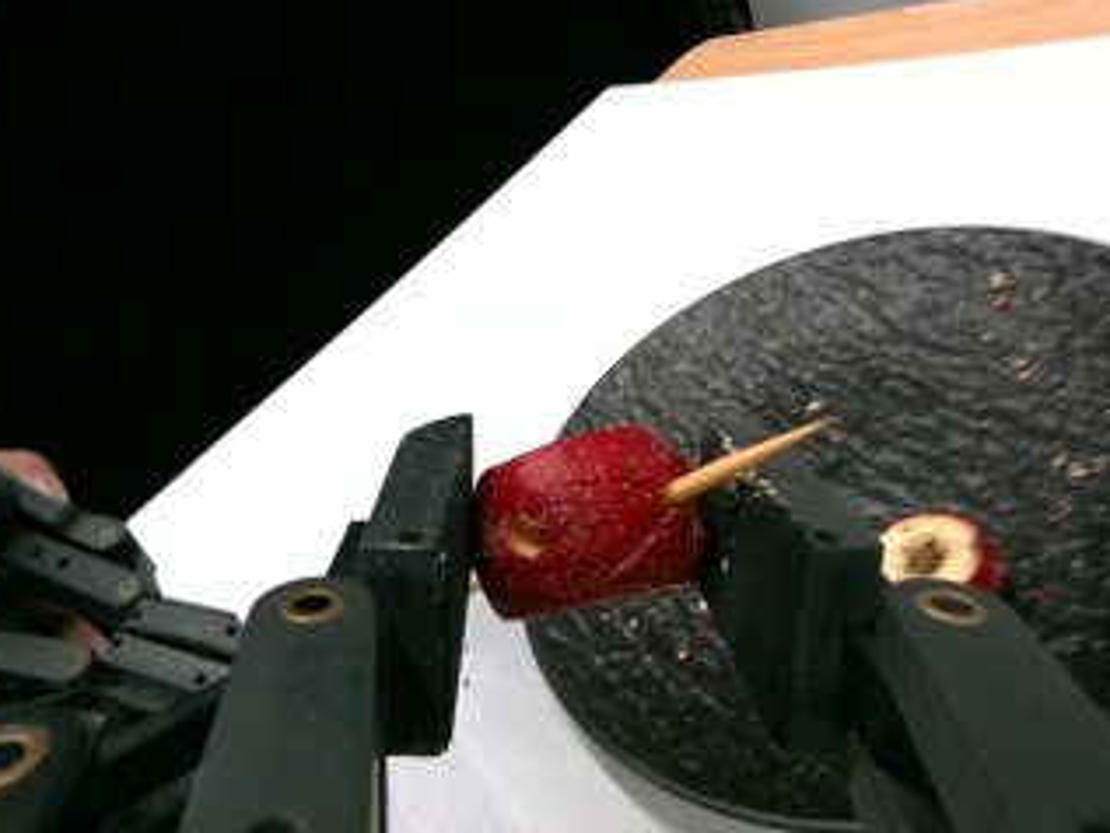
What width must the gripper clear to close on the fruit at x=590, y=540?
Answer:
2.3 centimeters.
